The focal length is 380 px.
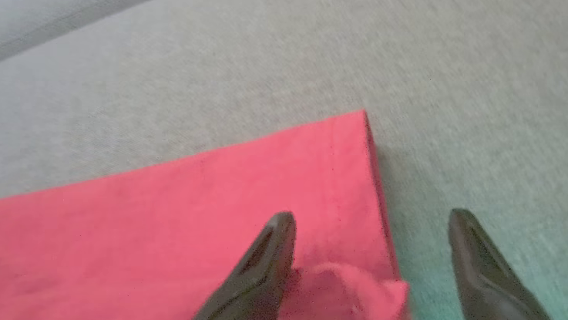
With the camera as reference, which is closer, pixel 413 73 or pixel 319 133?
pixel 319 133

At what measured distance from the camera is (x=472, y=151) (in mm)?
139

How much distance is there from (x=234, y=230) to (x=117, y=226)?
5.3 centimetres

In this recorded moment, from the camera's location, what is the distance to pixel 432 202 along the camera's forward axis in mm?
132

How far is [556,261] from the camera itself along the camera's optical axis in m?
0.10

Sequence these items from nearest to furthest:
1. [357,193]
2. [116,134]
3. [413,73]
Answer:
[357,193] < [413,73] < [116,134]

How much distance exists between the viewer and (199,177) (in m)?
0.16

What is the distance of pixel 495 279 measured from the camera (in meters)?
0.07

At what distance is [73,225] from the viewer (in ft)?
0.56

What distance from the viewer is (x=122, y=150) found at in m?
0.21

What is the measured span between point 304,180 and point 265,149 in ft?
0.09

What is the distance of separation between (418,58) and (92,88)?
0.636ft

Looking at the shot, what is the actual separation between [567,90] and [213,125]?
160 millimetres

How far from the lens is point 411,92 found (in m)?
0.17

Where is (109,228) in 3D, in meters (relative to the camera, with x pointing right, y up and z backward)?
(-0.067, -0.027, -0.163)

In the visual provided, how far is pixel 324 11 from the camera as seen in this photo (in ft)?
0.76

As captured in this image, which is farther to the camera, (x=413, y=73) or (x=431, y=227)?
(x=413, y=73)

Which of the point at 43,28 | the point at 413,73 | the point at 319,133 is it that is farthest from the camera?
the point at 43,28

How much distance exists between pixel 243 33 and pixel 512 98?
0.16 metres

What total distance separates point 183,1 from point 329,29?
0.15 meters

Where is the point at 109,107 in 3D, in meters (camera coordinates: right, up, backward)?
(-0.095, 0.028, -0.236)

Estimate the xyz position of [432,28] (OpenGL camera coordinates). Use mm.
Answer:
(77, 69, -192)

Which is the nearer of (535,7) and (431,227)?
(431,227)
